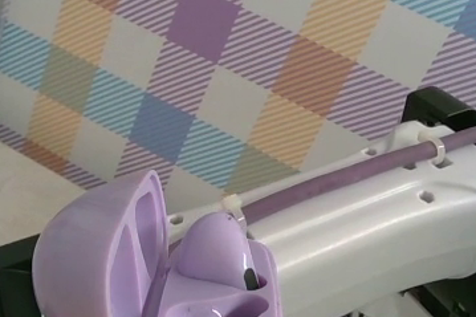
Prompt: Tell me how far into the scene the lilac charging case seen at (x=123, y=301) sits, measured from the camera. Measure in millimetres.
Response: About 75 mm from the camera.

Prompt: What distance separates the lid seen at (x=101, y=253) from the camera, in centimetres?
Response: The depth is 7.1 cm.

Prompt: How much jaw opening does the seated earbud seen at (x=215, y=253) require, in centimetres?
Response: Looks like 1.2 cm.

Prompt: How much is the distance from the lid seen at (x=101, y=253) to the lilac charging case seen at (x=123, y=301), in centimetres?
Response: Best guess: 0.8 cm.

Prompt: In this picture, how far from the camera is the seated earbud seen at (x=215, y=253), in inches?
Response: Looks like 3.5 in.

